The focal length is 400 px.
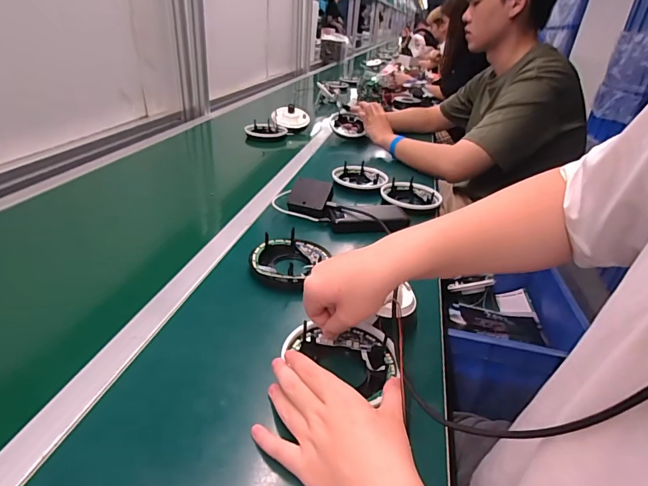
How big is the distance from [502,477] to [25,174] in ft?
3.58

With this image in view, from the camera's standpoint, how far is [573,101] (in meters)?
0.98

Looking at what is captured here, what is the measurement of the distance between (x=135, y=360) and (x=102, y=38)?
1078 mm

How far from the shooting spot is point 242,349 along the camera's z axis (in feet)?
1.59

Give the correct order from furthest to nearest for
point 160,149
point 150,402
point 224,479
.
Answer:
point 160,149, point 150,402, point 224,479

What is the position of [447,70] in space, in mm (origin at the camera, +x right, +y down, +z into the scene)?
(655, -916, 2130)

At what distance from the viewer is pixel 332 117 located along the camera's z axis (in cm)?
130.3

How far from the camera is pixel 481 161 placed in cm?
100.3

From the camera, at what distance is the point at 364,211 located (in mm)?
789

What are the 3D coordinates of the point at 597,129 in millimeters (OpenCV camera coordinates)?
(1386, -575, 2041)

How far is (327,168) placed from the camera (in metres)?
1.12

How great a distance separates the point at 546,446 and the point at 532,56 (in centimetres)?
101.1

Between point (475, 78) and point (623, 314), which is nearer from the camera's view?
point (623, 314)

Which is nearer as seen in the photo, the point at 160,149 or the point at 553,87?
the point at 553,87

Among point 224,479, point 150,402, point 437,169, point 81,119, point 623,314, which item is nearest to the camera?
point 623,314

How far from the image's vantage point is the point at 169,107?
1434 mm

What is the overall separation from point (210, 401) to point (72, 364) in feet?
4.40

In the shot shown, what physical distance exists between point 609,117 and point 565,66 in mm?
1352

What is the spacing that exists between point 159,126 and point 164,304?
999 millimetres

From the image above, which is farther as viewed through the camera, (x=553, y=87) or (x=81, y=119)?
(x=81, y=119)

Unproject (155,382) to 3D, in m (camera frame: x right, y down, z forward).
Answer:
(-0.178, 0.147, 0.428)

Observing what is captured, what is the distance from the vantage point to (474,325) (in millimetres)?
942

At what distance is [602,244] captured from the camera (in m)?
0.37
